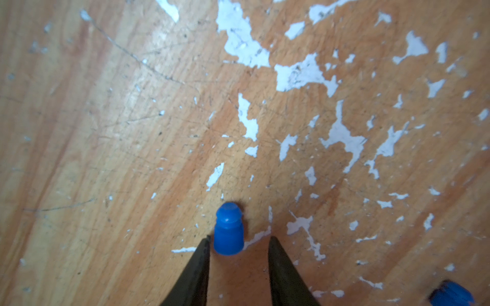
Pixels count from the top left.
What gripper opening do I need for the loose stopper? 0.016 meters
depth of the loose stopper 0.088 meters
